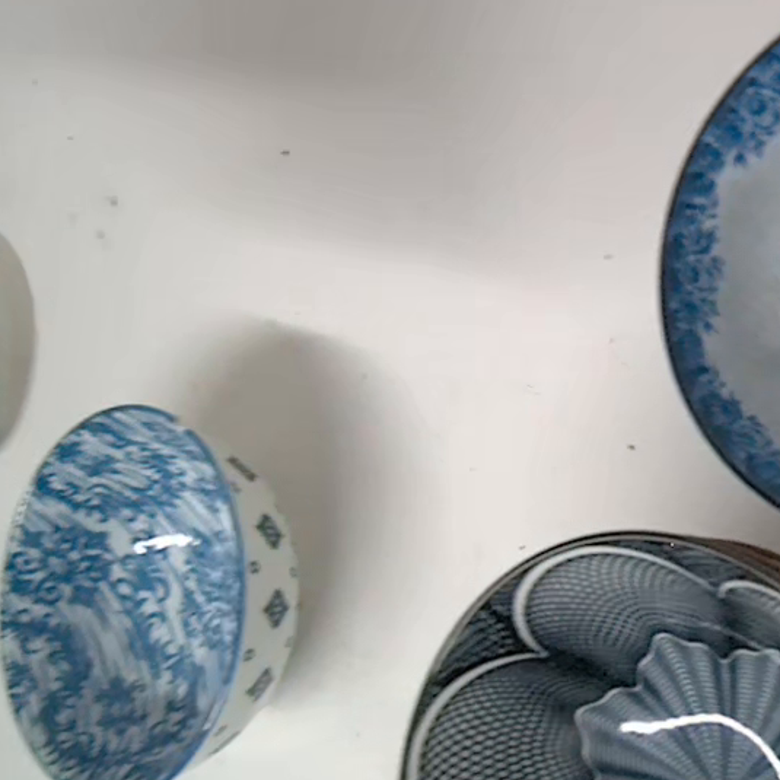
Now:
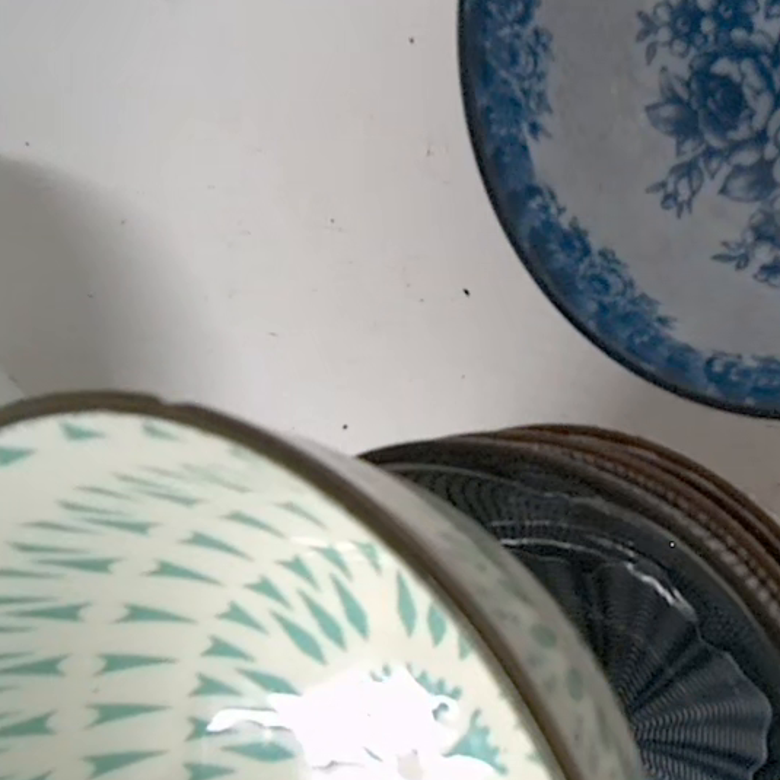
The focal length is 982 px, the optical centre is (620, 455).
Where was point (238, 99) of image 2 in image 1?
[468, 292]
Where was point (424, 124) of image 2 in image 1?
[611, 319]
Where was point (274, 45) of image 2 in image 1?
[501, 255]
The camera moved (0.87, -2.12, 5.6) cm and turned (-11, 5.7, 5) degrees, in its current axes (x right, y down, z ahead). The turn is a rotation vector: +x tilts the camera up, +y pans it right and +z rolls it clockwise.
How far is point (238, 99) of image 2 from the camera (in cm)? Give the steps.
Same point in image 1: (468, 292)
Lens distortion: small, but non-square pixels can throw off triangulation
Estimated depth: about 25.3 cm
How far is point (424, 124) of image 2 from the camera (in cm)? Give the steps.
Same point in image 1: (611, 319)
Lens distortion: small, but non-square pixels can throw off triangulation
Estimated depth: about 23.4 cm
